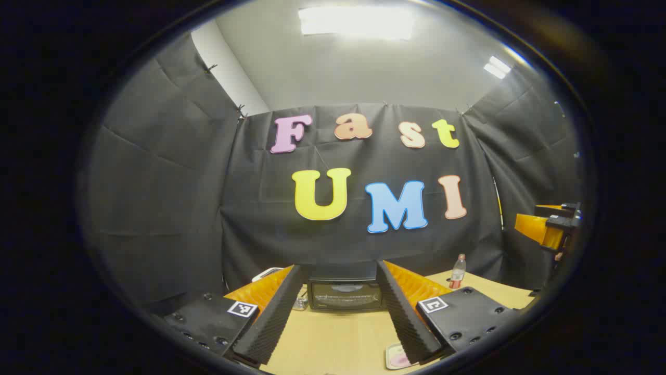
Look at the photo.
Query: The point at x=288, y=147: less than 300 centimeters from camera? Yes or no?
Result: Yes.
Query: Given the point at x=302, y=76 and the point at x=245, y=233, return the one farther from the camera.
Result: The farther one is the point at x=302, y=76.
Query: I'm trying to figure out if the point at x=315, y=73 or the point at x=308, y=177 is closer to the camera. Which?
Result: Closer: the point at x=308, y=177
